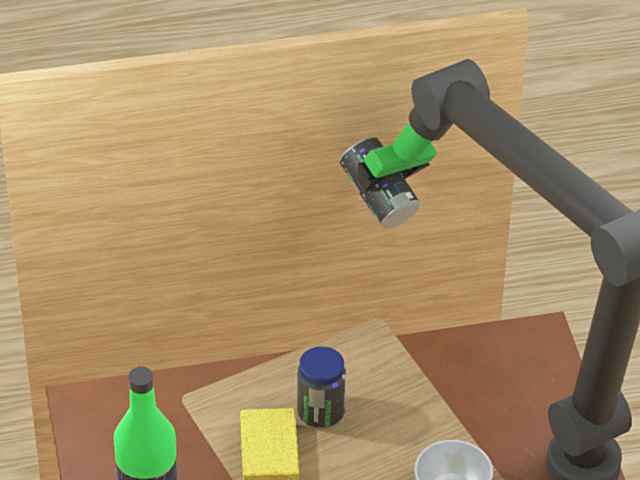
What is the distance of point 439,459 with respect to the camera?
3.270 m

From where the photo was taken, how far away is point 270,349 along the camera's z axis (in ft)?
12.755

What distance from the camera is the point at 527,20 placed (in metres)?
3.497

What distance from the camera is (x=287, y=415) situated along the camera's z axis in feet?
10.837

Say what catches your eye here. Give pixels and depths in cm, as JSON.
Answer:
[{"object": "bottle", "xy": [144, 435], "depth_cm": 303.9}]

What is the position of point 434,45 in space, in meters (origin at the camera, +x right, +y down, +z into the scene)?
(0.162, -0.275, 3.495)

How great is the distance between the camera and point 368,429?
3331mm

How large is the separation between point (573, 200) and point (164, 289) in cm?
91.4

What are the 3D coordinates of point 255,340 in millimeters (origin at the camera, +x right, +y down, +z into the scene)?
(-101, 157, 3865)

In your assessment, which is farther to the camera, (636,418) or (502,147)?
(636,418)

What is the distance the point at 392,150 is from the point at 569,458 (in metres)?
0.521

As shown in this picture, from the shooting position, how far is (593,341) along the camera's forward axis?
306.0 cm

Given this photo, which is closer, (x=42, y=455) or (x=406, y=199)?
(x=406, y=199)

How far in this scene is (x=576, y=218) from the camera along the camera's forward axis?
300.7cm

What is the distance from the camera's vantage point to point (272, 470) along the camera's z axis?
323.8cm

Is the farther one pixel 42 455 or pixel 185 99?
pixel 42 455

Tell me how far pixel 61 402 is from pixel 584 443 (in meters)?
0.716

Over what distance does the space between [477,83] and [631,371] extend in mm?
1077
